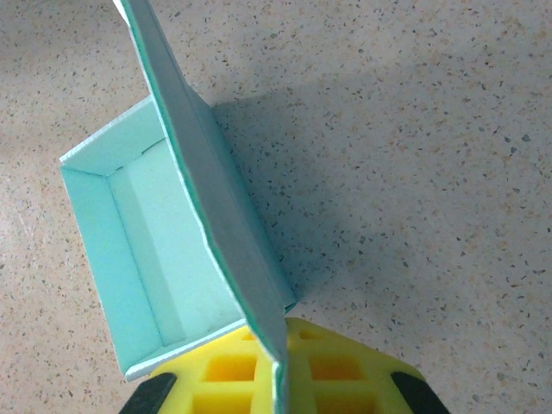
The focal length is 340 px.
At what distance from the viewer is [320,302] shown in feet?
0.682

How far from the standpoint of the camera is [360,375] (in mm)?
65

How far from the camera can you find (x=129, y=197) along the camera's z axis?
9.97 inches

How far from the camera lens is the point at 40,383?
0.854ft

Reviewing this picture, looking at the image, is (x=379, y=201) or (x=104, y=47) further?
(x=104, y=47)

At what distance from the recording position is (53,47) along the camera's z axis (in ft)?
0.974

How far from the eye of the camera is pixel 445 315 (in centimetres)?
18.8

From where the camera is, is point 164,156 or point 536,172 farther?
point 164,156

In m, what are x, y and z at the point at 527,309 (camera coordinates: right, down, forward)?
(0.133, 0.052, 0.177)

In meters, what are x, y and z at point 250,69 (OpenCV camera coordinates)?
(-0.019, -0.100, 0.239)

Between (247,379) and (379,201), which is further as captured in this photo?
(379,201)

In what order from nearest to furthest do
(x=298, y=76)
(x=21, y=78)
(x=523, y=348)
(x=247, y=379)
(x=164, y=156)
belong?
(x=247, y=379), (x=523, y=348), (x=298, y=76), (x=164, y=156), (x=21, y=78)

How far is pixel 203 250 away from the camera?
0.762 feet

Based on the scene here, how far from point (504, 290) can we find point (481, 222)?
0.124 ft

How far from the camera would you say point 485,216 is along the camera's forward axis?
7.38 inches

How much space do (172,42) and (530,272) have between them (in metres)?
0.284

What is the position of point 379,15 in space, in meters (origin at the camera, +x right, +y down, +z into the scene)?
(0.066, -0.126, 0.217)

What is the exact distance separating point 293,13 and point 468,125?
13.9cm

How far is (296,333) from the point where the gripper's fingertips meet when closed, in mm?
14

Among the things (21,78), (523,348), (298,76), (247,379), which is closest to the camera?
(247,379)

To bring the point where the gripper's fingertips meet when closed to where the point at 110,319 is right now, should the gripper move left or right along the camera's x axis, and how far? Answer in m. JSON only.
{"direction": "left", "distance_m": 0.105}

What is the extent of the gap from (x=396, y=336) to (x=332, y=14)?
21.0cm

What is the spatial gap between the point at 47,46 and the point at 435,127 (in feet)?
1.086

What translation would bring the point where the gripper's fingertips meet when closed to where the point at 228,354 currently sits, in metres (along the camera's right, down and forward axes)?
(-0.012, -0.004, -0.021)

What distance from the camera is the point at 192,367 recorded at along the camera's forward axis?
0.216 feet

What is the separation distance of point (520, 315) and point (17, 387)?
35.7 cm

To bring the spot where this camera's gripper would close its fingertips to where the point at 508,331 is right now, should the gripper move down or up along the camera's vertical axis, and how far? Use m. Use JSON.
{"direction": "down", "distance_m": 0.030}
